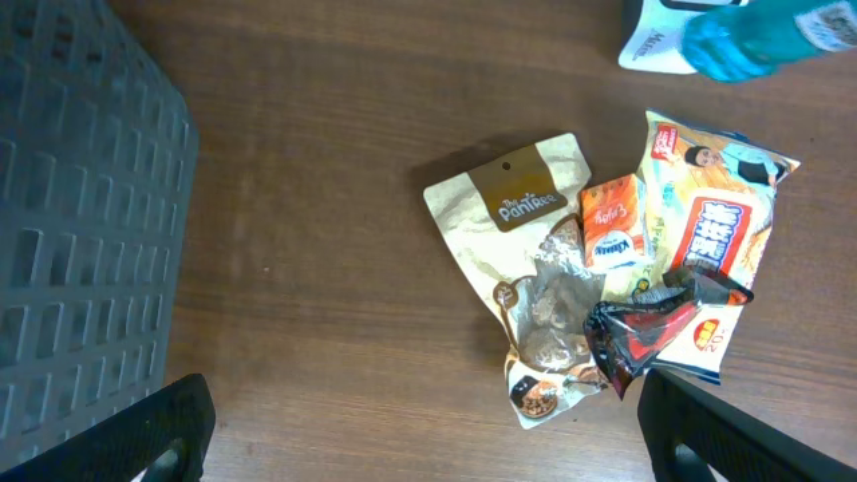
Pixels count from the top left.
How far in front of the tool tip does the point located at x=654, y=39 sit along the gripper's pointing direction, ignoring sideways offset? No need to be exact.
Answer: 0.35 m
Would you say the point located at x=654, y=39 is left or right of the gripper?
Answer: right
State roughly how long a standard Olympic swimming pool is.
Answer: A standard Olympic swimming pool is 50 metres long.
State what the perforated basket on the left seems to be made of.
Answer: It seems to be made of plastic.
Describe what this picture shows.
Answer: Several food packages lie in a pile on a brown wooden surface, with a grey basket on the left, a teal bottle at the top right and dark gripper fingers at the bottom edge.
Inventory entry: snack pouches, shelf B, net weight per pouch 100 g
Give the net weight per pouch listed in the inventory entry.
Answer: 100 g
